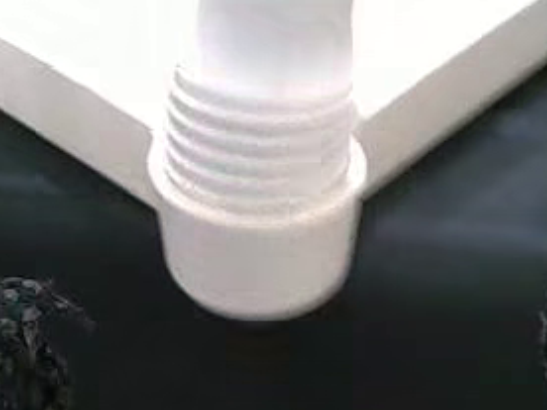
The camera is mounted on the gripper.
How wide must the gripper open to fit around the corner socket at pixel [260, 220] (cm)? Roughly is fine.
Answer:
5 cm wide.
